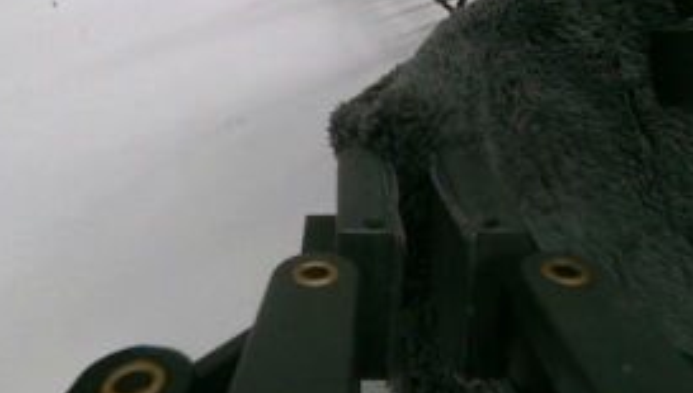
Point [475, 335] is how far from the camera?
About 3.1 in.

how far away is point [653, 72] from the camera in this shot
About 6.3 in.

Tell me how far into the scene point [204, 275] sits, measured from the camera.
About 8.7 in.

